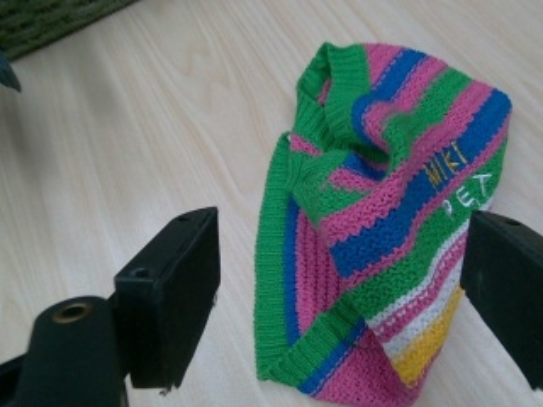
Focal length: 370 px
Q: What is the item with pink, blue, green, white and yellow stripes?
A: A crumpled knitted garment
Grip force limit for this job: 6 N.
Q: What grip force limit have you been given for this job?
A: My grip force limit for this job is 6 N.
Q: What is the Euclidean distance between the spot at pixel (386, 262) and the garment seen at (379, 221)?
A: approximately 0.018 metres
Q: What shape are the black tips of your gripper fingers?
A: Blocky, with flat sides
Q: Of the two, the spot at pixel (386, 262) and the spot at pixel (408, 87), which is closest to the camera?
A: the spot at pixel (386, 262)
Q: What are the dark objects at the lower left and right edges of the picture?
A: Your gripper's fingers
